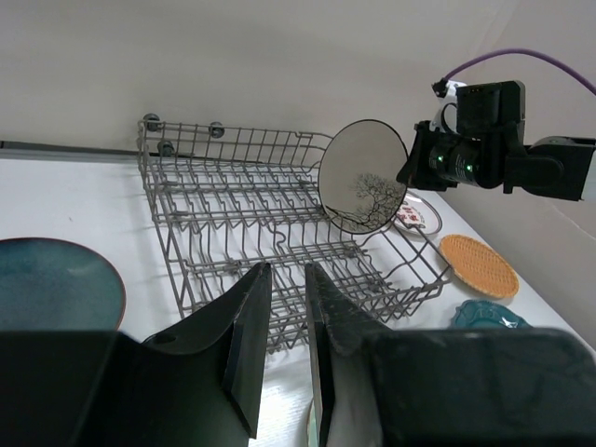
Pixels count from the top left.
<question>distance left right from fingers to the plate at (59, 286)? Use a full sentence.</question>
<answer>Taken left-right from the claw, the plate at (59, 286) is located 285 mm to the left.</answer>
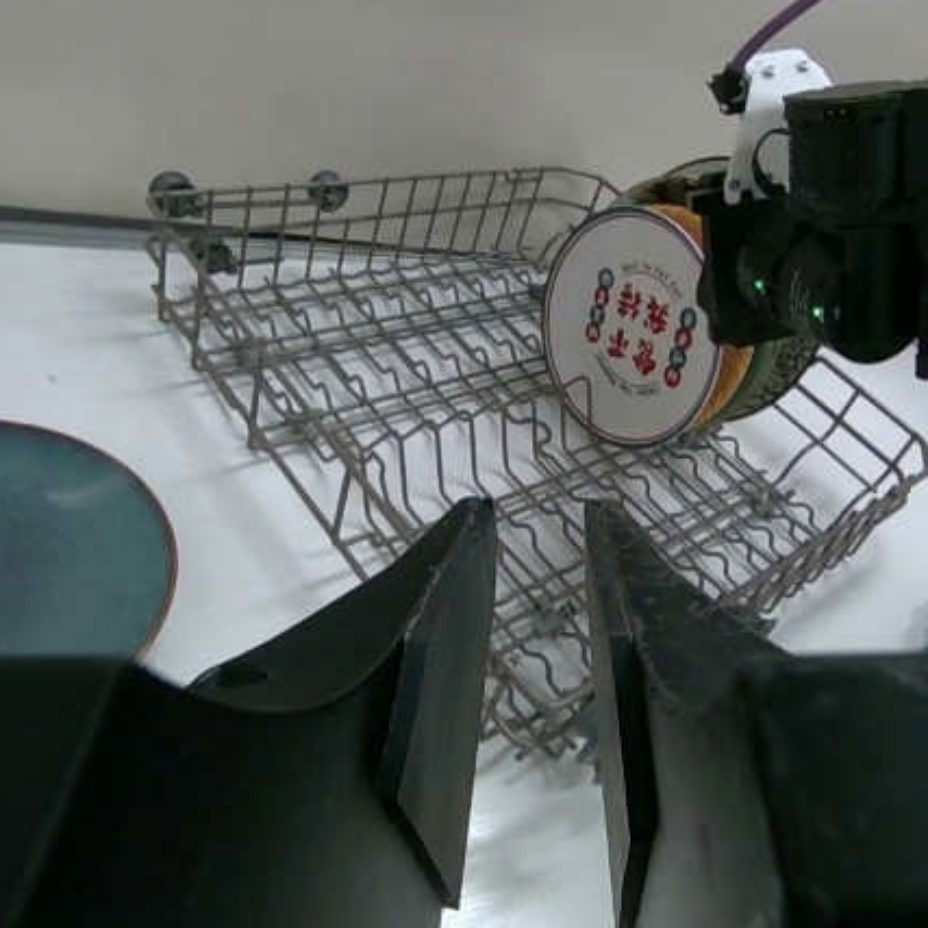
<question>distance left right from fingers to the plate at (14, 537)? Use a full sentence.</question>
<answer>Taken left-right from the claw, the plate at (14, 537) is located 282 mm to the left.</answer>
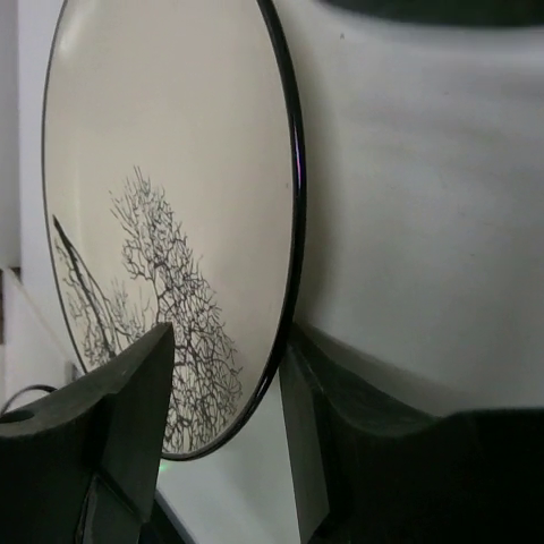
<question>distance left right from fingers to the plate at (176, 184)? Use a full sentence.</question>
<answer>Taken left-right from the claw, the plate is located 19 mm to the left.</answer>
